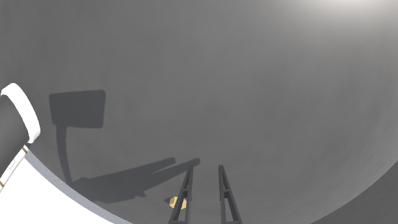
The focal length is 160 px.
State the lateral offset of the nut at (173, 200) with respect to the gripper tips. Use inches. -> left by 1.7
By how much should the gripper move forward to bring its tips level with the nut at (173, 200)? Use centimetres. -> 0.8
